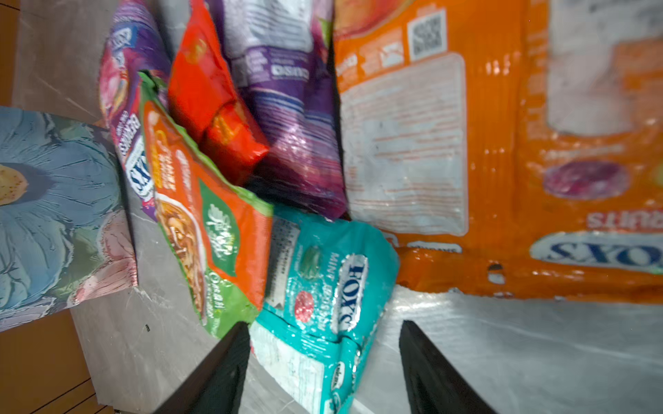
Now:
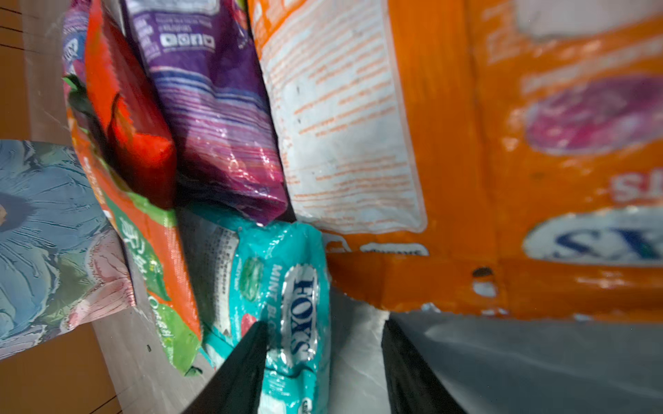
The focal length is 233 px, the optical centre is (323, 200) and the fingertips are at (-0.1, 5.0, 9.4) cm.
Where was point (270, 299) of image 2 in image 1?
[327, 279]
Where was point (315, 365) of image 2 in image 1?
[354, 334]
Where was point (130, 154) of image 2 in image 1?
[222, 152]
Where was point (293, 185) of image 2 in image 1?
[356, 191]
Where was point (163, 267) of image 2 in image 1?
[241, 248]
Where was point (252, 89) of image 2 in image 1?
[329, 113]
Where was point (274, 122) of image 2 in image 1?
[343, 141]
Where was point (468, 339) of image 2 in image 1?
[476, 316]
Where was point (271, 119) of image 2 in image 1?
[340, 137]
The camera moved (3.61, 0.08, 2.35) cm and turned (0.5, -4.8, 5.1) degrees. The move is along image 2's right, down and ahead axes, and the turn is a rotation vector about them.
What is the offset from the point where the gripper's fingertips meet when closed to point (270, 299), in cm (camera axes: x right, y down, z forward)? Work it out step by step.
In image 1: (327, 279)
Lens distortion: small
Corrected for the turn = (327, 279) rotated by (-0.5, 4.8, -5.1) degrees = (354, 280)
Parallax in x = 354 - 270 = 84 px
Pixels from centre = 354 - 323 = 31 px
Depth = (focal length * move right - pixels from centre * move ahead) / parallax = (233 * 3.61 - 31 * 2.35) / 84 = (841.13 - 72.85) / 84 = 768.28 / 84 = 9.1 cm
Right of the camera: about -2.1 cm
Down from the camera: about 3.6 cm
From the fingertips = (right, down, depth) - fingertips = (-2.1, 3.6, 9.1) - (-0.1, 5.0, 9.4) = (-2.0, -1.4, -0.3) cm
Between the fingers? maybe
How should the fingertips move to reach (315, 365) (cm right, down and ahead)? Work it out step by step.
In image 1: (354, 334)
Lens distortion: small
Corrected for the turn = (354, 334) rotated by (-0.5, 4.8, -5.1) degrees = (387, 335)
Parallax in x = 387 - 315 = 72 px
Pixels from centre = 387 - 323 = 64 px
Depth = (focal length * move right - pixels from centre * move ahead) / parallax = (233 * 3.61 - 64 * 2.35) / 72 = (841.13 - 150.4) / 72 = 690.73 / 72 = 9.6 cm
Right of the camera: about -0.3 cm
Down from the camera: about 6.4 cm
From the fingertips = (right, down, depth) - fingertips = (-0.3, 6.4, 9.6) - (-0.1, 5.0, 9.4) = (-0.2, 1.4, 0.2) cm
Between the fingers? maybe
